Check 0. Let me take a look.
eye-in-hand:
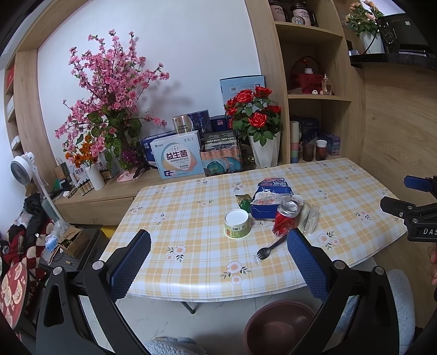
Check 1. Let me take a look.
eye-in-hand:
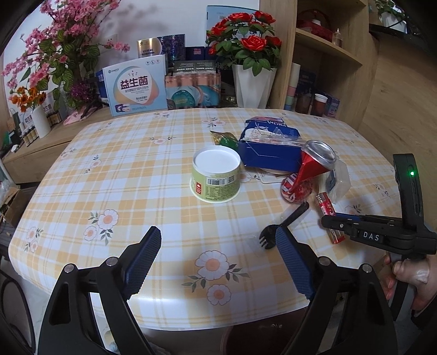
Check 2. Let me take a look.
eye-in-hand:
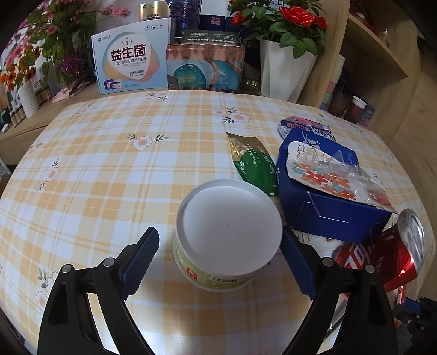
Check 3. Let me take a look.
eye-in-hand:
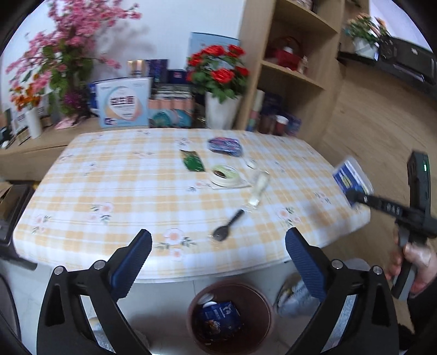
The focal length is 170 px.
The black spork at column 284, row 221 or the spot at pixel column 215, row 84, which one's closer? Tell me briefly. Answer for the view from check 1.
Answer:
Looks like the black spork at column 284, row 221.
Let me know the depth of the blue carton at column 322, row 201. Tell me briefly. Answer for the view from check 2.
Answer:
The depth is 11.4 cm.
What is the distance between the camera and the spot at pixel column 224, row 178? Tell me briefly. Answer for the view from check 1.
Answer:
Maybe 23.2 cm.
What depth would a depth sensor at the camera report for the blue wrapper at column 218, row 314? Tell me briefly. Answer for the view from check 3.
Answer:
I'd say 49.1 cm.
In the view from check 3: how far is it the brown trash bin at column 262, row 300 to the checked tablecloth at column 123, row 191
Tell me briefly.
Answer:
I'd say 51.6 cm.
